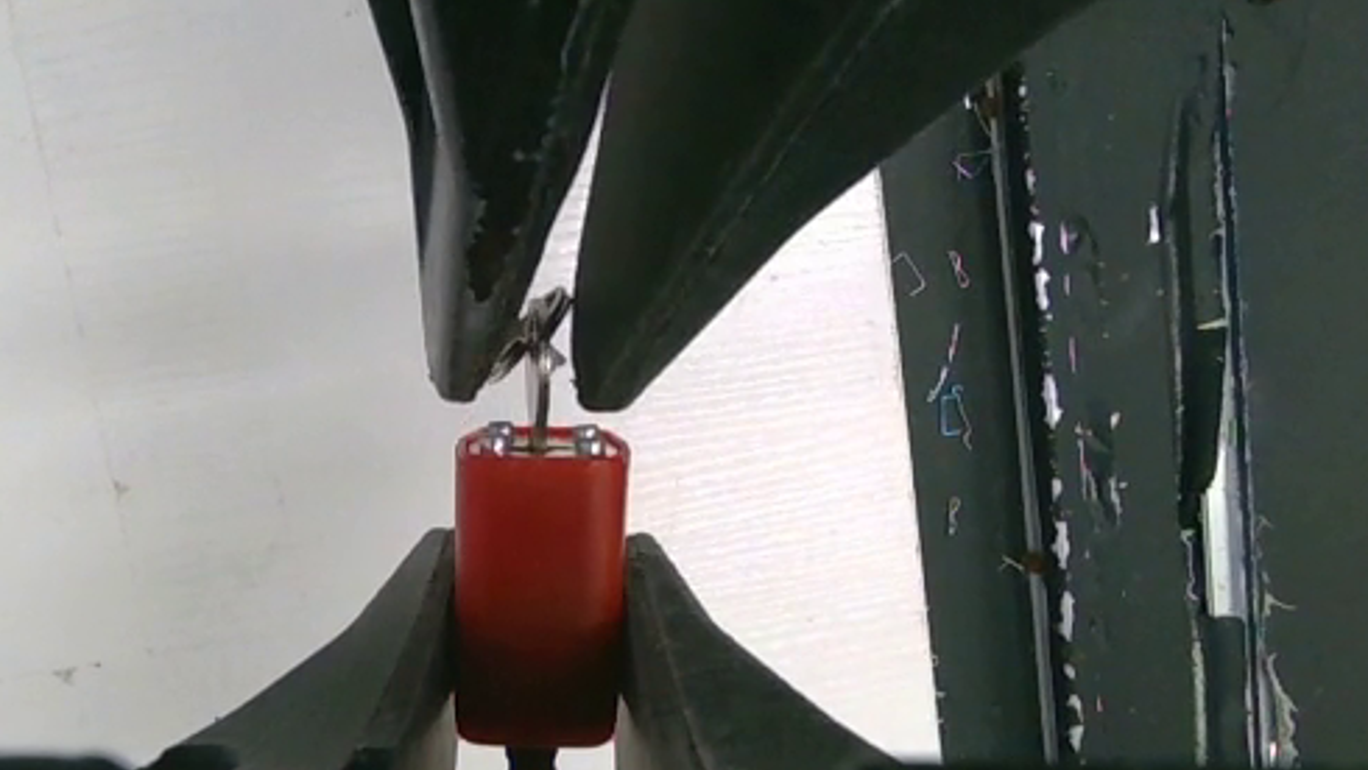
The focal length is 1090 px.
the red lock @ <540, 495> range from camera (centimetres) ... 11.1
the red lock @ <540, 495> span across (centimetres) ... 1.7
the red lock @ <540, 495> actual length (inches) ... 1.3
